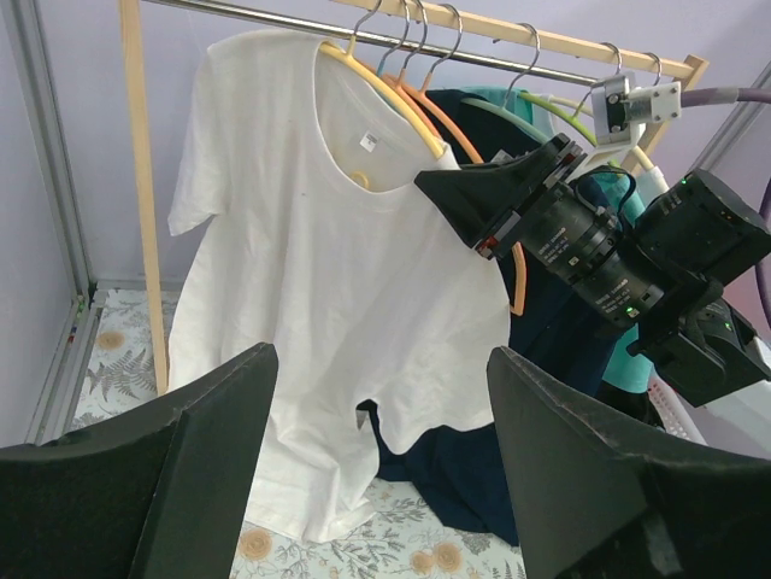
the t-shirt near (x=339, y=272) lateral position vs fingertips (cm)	4.9 to the left
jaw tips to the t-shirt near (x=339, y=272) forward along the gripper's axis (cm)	26.7
